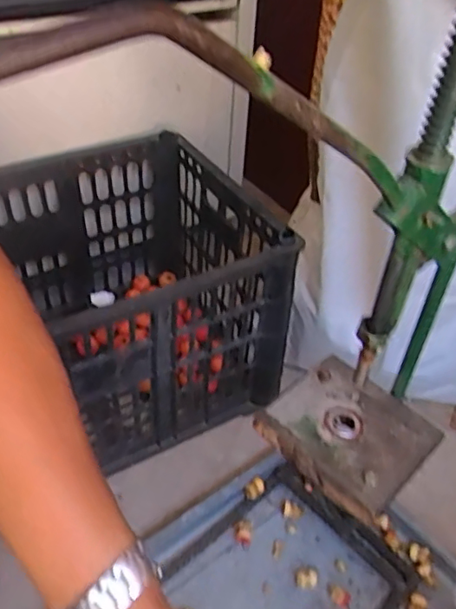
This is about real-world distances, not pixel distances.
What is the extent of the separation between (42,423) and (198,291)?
12.06 inches

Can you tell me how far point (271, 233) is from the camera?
66.5 centimetres

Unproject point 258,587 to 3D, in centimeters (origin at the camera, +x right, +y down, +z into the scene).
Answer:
(3.3, 30.4, 61.5)

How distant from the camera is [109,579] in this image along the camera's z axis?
29.8cm

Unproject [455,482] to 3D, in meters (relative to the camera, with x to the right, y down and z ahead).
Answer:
(0.283, 0.222, 0.718)

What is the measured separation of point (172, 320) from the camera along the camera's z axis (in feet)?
1.974

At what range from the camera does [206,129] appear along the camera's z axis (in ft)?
2.909

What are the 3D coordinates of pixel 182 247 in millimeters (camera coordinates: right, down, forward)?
(-75, -93, 924)

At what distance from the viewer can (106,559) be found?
302 mm

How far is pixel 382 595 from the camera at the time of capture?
612 millimetres

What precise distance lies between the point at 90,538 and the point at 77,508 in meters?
0.017

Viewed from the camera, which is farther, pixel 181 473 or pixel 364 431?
pixel 181 473

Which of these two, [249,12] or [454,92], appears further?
[249,12]

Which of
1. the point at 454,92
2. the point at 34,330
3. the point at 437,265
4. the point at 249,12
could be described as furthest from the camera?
the point at 249,12

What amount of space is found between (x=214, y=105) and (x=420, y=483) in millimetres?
598

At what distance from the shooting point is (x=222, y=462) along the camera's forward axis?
0.728 meters

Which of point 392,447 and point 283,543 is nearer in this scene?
point 392,447

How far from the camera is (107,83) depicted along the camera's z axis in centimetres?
75.8

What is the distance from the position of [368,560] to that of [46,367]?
1.548 feet

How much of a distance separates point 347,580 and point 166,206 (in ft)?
1.863

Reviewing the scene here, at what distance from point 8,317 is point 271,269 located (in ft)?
1.263

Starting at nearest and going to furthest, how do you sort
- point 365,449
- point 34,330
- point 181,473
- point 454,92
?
point 454,92
point 34,330
point 365,449
point 181,473

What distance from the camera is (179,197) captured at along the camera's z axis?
2.796 feet
